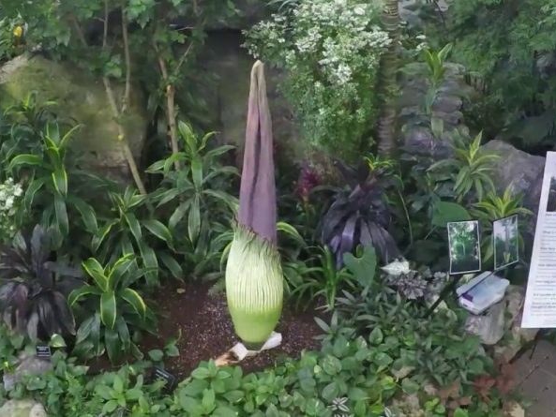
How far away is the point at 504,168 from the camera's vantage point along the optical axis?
384 cm

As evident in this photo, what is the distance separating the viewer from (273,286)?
284 cm

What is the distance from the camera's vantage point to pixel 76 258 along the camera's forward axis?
11.3 ft

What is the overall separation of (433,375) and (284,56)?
67.1 inches

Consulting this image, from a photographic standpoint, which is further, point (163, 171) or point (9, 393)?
point (163, 171)

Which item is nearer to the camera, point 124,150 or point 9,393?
point 9,393

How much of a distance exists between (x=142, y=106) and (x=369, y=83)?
1.30 m

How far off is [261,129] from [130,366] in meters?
1.21

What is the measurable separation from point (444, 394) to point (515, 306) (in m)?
0.75

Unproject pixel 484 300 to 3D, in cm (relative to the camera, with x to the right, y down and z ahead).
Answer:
(98, 44, 324)

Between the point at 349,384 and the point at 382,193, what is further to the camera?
the point at 382,193

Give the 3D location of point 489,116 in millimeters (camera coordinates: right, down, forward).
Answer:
(1366, -592, 4380)

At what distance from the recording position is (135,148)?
3834 mm

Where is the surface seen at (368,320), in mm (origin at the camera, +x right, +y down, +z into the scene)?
(429, 531, 3212)

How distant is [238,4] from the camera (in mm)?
3924

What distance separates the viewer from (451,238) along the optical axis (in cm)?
285

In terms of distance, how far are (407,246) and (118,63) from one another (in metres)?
1.76

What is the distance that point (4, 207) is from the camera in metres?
3.21

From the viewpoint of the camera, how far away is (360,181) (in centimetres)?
351

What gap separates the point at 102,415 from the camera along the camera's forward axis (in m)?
2.78

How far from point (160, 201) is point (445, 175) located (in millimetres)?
1526
